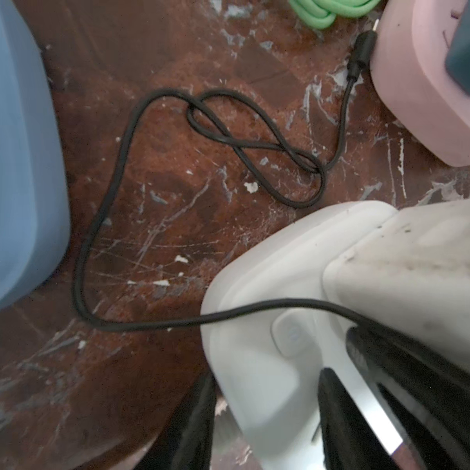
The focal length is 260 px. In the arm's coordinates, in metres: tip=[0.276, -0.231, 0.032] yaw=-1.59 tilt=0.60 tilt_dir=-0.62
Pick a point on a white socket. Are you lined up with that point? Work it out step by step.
White socket: at (259, 325)
Going straight down, the gripper lands at: (264, 386)
Offset right in the image ≈ -0.003 m
Offset up in the image ≈ 0.022 m
Image right, in the arm's axes = (cos(yaw), sin(yaw)) = (cos(-1.59), sin(-1.59)) = (-0.019, -1.000)
Image up, in the arm's axes = (-sin(yaw), cos(yaw)) = (1.000, -0.019)
Move = offset right × image right + offset up × image up = -0.003 × (-0.019, -1.000) + 0.022 × (1.000, -0.019) = (0.022, 0.003) m
Target = tip + move = (0.276, -0.231) + (0.022, 0.003) = (0.298, -0.228) m
Length of the move = √(0.022² + 0.003²) = 0.022 m
Lined up (within 0.02 m)? 0.022 ≥ 0.02, so no
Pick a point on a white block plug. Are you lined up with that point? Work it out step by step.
White block plug: at (463, 276)
Going straight down, the gripper lands at: (264, 386)
Offset right in the image ≈ 0.023 m
Offset up in the image ≈ 0.042 m
Image right, in the arm's axes = (cos(yaw), sin(yaw)) = (cos(-1.59), sin(-1.59)) = (-0.019, -1.000)
Image up, in the arm's axes = (-sin(yaw), cos(yaw)) = (1.000, -0.019)
Move = offset right × image right + offset up × image up = 0.023 × (-0.019, -1.000) + 0.042 × (1.000, -0.019) = (0.042, -0.024) m
Target = tip + move = (0.276, -0.231) + (0.042, -0.024) = (0.318, -0.255) m
Length of the move = √(0.042² + (-0.024)²) = 0.048 m
Lined up (within 0.02 m)? 0.048 ≥ 0.02, so no
